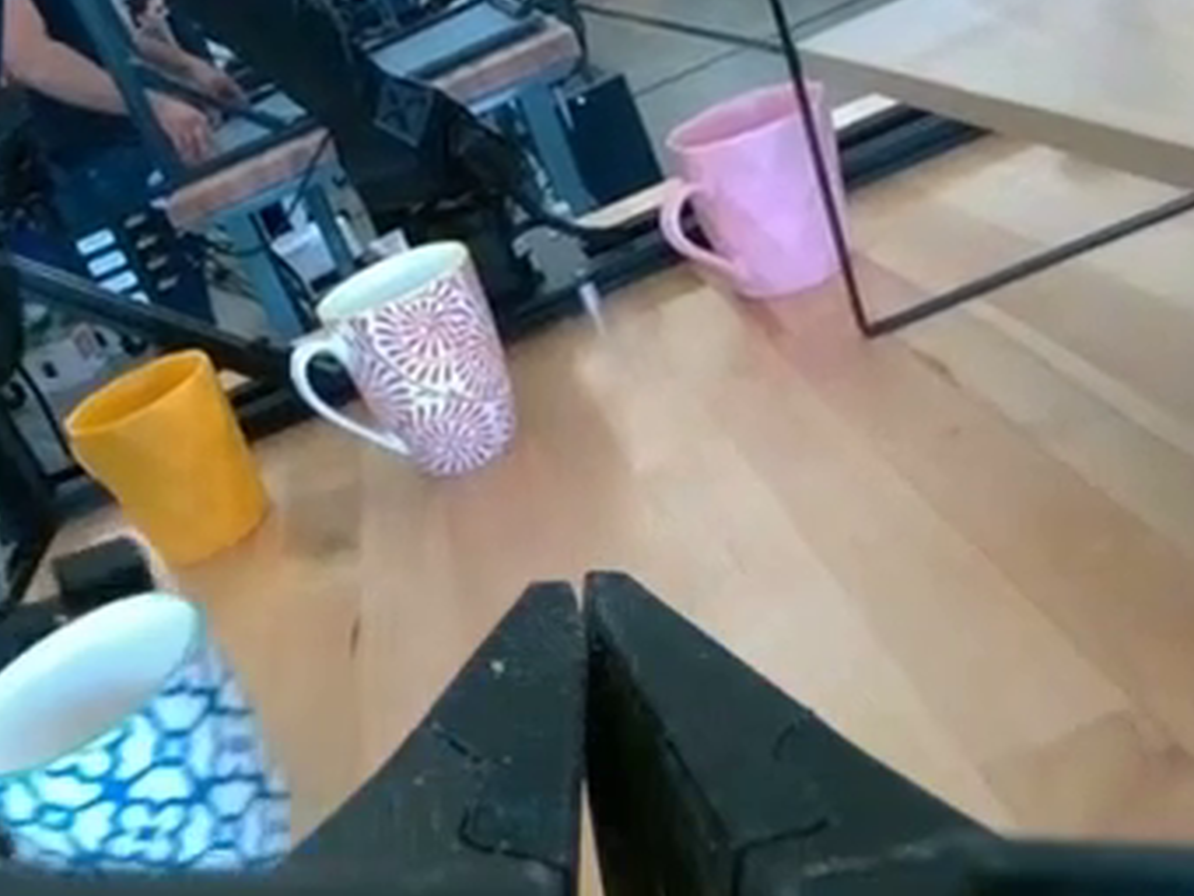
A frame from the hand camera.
| the mug at column 407, row 337 aperture needed | 11.1 cm |
| lens-to-mug at column 407, row 337 distance | 56.7 cm |
